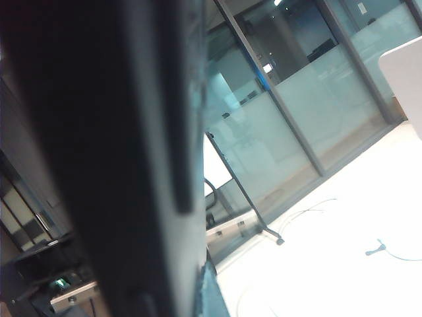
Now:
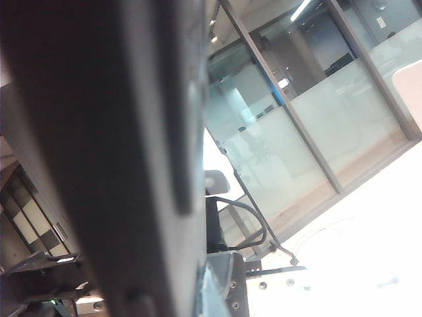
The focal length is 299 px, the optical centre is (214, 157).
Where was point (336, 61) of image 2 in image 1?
[319, 47]
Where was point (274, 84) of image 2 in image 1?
[259, 68]
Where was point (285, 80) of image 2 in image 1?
[268, 65]
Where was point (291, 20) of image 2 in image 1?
[275, 4]
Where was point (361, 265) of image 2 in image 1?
[349, 238]
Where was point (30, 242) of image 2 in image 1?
[12, 232]
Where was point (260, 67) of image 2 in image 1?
[245, 51]
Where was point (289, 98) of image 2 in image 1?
[274, 83]
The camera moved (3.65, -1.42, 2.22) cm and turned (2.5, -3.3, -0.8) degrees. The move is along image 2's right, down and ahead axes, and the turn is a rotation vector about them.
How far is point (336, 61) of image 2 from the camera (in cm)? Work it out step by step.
Match in image 1: (319, 47)
Lens distortion: small
Without the rotation = (319, 47) rotated by (-2.5, 3.3, 0.8) degrees = (338, 61)
Shift in x = 338 - 336 = 2 px, too small to triangulate
Depth by eye ≈ 341.8 cm
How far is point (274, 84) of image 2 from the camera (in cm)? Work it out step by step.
Match in image 1: (259, 68)
Lens distortion: small
Without the rotation = (259, 68) rotated by (-2.5, 3.3, 0.8) degrees = (277, 82)
Shift in x = 277 - 274 = 3 px, too small to triangulate
Depth by eye ≈ 332.5 cm
